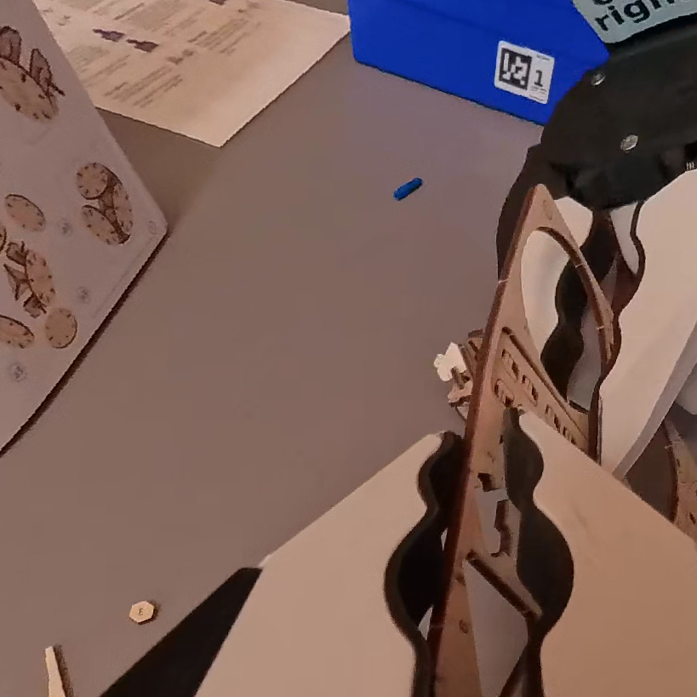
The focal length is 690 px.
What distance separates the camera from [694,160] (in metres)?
0.207

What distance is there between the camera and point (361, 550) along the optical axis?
0.314ft

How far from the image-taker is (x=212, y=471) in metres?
0.304

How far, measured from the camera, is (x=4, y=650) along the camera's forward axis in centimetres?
24.9

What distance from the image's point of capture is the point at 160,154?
0.483 m

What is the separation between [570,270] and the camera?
216 mm

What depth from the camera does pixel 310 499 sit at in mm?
292

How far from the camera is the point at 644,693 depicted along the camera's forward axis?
0.065 m

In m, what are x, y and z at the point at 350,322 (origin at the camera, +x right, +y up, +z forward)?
(0.004, 0.010, 0.373)

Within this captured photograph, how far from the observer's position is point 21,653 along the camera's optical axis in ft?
0.813

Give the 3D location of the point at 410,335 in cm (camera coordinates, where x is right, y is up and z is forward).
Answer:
(3.4, 0.4, 36.6)
